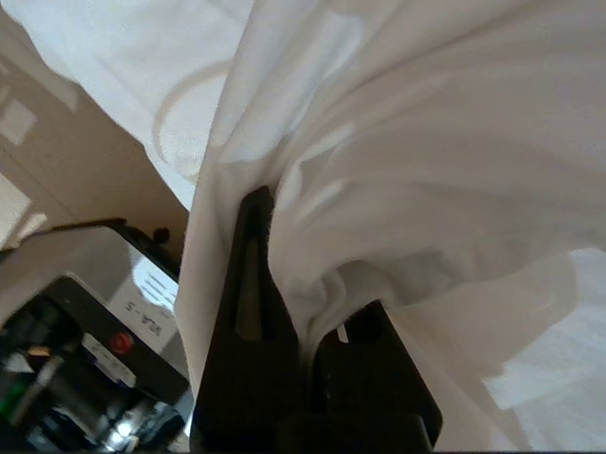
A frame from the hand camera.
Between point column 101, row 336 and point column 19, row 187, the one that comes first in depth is point column 101, row 336.
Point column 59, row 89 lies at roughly 873 mm from the camera.
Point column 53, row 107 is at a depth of 879 mm.
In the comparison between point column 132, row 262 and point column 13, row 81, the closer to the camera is point column 132, row 262.
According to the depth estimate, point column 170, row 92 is 238 mm from the camera.
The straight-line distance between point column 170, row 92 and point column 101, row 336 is 503 mm.
